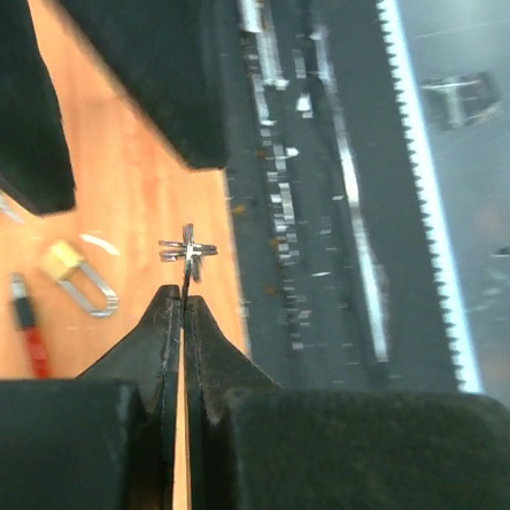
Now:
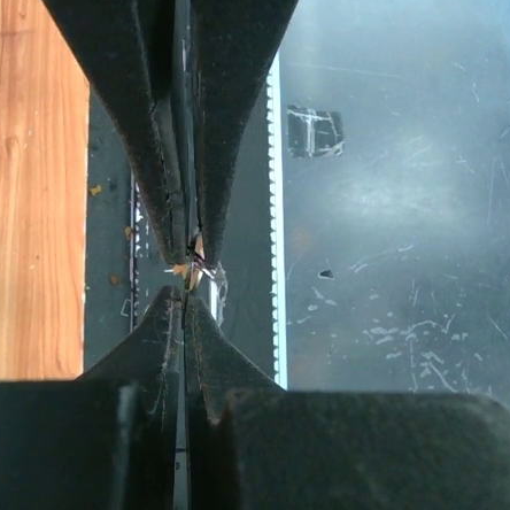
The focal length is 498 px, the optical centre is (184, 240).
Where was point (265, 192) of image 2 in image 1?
[409, 176]
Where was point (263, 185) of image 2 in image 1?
[405, 170]
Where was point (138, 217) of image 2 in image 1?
[280, 227]
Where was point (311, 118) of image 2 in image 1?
[454, 87]
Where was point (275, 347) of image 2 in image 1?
[452, 339]
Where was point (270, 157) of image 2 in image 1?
[409, 140]
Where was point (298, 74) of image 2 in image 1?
[427, 45]
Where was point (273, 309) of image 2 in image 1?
[444, 298]
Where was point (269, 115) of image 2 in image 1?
[400, 97]
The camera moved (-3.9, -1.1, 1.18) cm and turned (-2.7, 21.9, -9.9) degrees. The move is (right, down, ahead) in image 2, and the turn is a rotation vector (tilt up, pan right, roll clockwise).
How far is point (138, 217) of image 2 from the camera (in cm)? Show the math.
Match in image 1: (280, 227)
Lens distortion: small
Without the rotation = (280, 227) rotated by (2.7, -21.9, 9.9) degrees = (91, 203)
Shift in x = 91 − 138 = -47 px
Pixels from centre = 91 − 184 = -93 px
Depth = (focal length × move right − pixels from centre × move ahead) / shift = (498 × (-3.9) − (-93) × 1.18) / (-47) = (-1942.2 − (-109.74)) / (-47) = -1832.46 / (-47) = 39.0 cm
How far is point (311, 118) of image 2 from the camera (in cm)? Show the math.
Match in image 1: (454, 87)
Lens distortion: small
Without the rotation = (454, 87) rotated by (2.7, -21.9, 9.9) degrees = (265, 110)
Shift in x = 265 − 311 = -46 px
Pixels from centre = 265 − 184 = 81 px
Depth = (focal length × move right − pixels from centre × move ahead) / shift = (498 × (-3.9) − 81 × 1.18) / (-46) = (-1942.2 − 95.58) / (-46) = -2037.78 / (-46) = 44.3 cm
